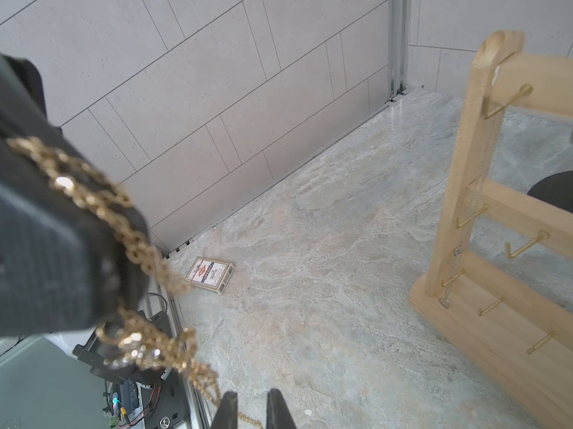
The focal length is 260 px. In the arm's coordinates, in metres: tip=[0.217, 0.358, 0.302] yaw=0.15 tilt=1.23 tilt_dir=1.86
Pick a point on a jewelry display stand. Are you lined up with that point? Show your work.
Jewelry display stand: pixel (557, 365)
Going straight down, the gripper lands at: (252, 401)
Gap right in the picture ≈ 0.194 m
Gap up in the picture ≈ 0.059 m
Picture right, in the arm's axes = (cos(yaw), sin(yaw)) = (cos(0.15), sin(0.15)) = (0.989, 0.149)
Picture up, in the arm's axes = (-sin(yaw), cos(yaw)) = (-0.149, 0.989)
Move = gap right * picture right + gap up * picture up = 0.194 * (0.989, 0.149) + 0.059 * (-0.149, 0.989) = (0.183, 0.087) m
New position = tip + move = (0.217, 0.358) + (0.183, 0.087) = (0.400, 0.445) m
Length of the move = sqrt(0.183^2 + 0.087^2) = 0.203 m
Lined up (within 0.02 m)? 0.203 >= 0.02, so no
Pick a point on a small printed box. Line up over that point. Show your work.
Small printed box: pixel (211, 272)
Going straight down, the gripper lands at: (252, 401)
Gap right in the picture ≈ -0.194 m
Gap up in the picture ≈ 0.300 m
Picture right, in the arm's axes = (cos(yaw), sin(yaw)) = (cos(0.15), sin(0.15)) = (0.989, 0.149)
Picture up, in the arm's axes = (-sin(yaw), cos(yaw)) = (-0.149, 0.989)
Move = gap right * picture right + gap up * picture up = -0.194 * (0.989, 0.149) + 0.300 * (-0.149, 0.989) = (-0.237, 0.268) m
New position = tip + move = (0.217, 0.358) + (-0.237, 0.268) = (-0.020, 0.626) m
Length of the move = sqrt((-0.237)^2 + 0.268^2) = 0.358 m
Lined up to begin with (within 0.02 m)? 0.358 >= 0.02, so no
